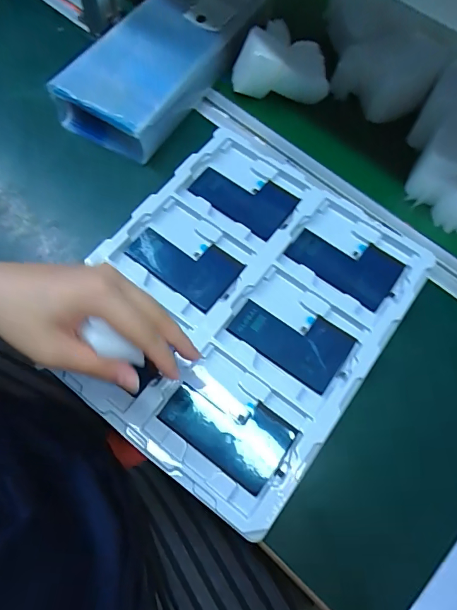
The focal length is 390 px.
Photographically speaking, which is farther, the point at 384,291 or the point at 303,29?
the point at 303,29

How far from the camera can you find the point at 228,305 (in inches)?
14.96

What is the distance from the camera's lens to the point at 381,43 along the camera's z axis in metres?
0.49

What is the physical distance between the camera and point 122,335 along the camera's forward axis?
25.4 centimetres

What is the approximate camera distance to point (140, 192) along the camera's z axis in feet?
1.61

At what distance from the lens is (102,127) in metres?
0.45

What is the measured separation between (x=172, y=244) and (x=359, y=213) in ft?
0.67

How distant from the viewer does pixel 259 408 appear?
348mm

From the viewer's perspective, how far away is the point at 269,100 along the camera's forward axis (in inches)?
19.02

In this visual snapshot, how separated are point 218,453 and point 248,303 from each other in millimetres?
142

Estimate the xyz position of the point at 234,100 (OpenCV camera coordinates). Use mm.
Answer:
(8, -260, 493)

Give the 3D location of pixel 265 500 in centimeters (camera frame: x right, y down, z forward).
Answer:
(3.0, 16.0, 31.8)

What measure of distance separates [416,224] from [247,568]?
16.21 inches

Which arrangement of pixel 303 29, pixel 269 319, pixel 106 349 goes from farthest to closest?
pixel 303 29 > pixel 269 319 > pixel 106 349

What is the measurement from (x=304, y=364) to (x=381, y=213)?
192 mm

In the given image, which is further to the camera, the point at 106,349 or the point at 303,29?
the point at 303,29

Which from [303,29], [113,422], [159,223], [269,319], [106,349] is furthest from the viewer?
[303,29]

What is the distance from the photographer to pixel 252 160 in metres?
0.45

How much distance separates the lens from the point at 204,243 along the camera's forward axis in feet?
1.33

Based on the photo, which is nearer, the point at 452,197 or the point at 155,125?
the point at 452,197

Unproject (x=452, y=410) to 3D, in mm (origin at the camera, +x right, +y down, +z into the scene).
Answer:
(223, 105, 384)

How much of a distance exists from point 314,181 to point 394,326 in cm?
18.2
